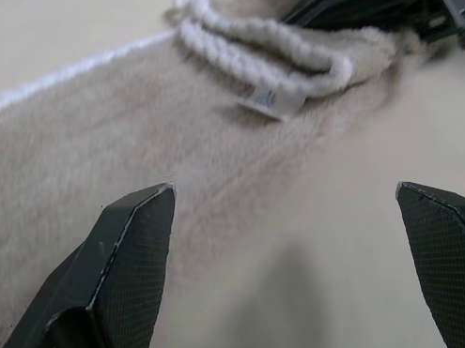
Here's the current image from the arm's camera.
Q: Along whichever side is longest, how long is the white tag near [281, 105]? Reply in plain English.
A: About 25 mm.
